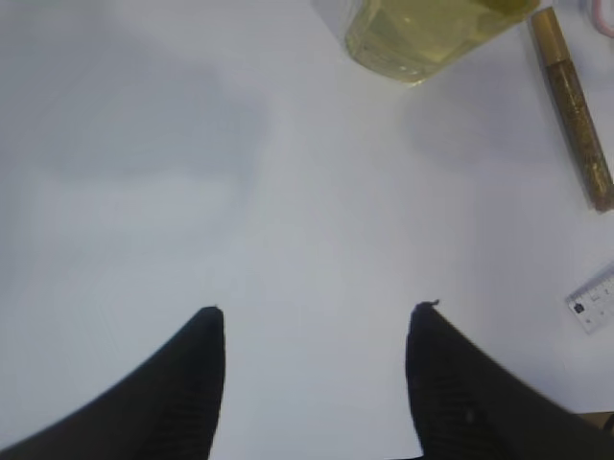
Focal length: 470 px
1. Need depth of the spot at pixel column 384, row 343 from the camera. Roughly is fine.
Maybe 0.30 meters.
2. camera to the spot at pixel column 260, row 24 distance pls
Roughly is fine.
Estimated at 0.28 meters.
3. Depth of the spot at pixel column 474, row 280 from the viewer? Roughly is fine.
It's about 0.30 meters away.
